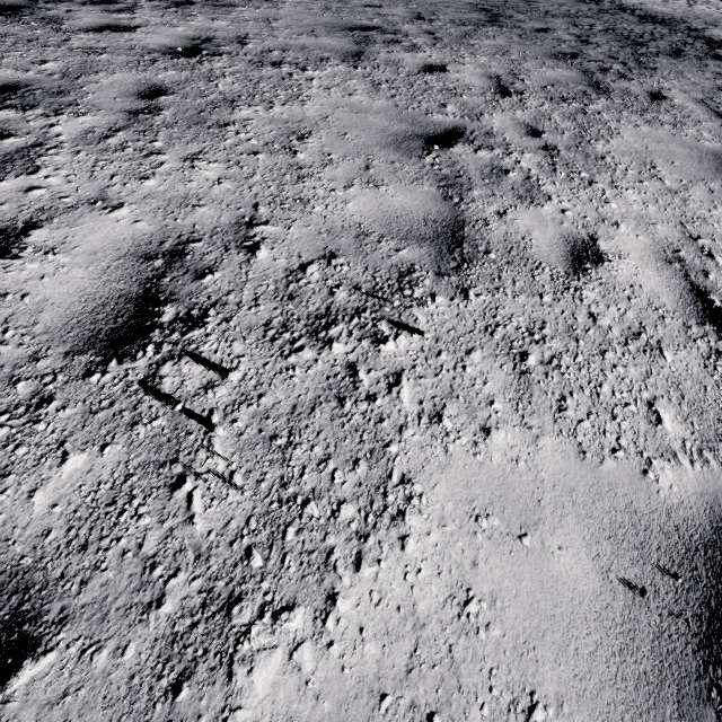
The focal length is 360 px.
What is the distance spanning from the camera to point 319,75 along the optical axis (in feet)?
14.2

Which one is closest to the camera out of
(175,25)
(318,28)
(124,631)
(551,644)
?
(124,631)

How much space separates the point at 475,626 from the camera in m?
1.40

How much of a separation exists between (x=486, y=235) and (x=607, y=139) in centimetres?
324

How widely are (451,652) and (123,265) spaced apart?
250cm

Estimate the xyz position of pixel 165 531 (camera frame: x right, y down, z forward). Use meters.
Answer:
(-0.76, 0.66, 1.40)

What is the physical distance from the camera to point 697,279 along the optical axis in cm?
311

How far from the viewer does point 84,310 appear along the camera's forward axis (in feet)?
6.20

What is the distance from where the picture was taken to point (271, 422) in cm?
172

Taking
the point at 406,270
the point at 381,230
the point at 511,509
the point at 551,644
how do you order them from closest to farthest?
the point at 551,644 → the point at 511,509 → the point at 406,270 → the point at 381,230

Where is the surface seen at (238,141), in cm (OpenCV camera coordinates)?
(-104, -187, 308)

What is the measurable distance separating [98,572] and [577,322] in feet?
9.53

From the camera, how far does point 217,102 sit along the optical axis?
344 centimetres

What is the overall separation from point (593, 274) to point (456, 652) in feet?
9.04

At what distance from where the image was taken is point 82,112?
2.94 meters

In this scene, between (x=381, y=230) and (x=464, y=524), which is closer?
(x=464, y=524)

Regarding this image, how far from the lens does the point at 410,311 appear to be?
2275 mm

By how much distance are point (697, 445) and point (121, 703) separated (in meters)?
2.94

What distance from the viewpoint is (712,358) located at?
257 centimetres

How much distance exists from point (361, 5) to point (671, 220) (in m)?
7.79

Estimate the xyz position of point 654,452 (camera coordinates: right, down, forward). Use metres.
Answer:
(1.64, 0.51, 2.02)

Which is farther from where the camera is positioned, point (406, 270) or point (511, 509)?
point (406, 270)

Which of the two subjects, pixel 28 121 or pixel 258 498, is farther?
pixel 28 121
